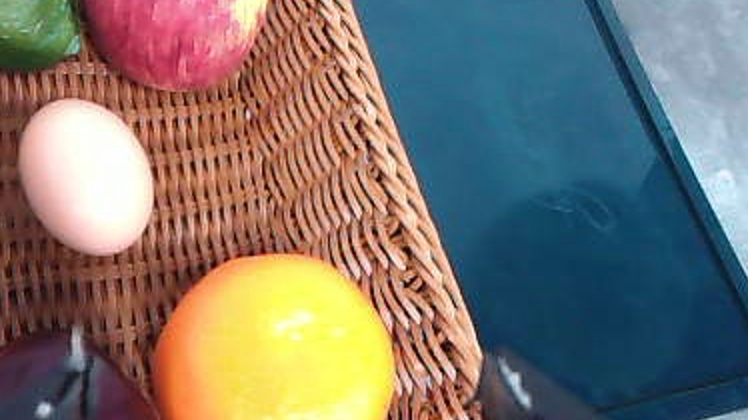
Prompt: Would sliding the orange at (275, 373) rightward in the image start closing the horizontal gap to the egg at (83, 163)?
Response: no

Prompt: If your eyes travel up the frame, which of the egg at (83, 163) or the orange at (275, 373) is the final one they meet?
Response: the egg

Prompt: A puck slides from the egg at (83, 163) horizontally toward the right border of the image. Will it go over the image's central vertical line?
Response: yes

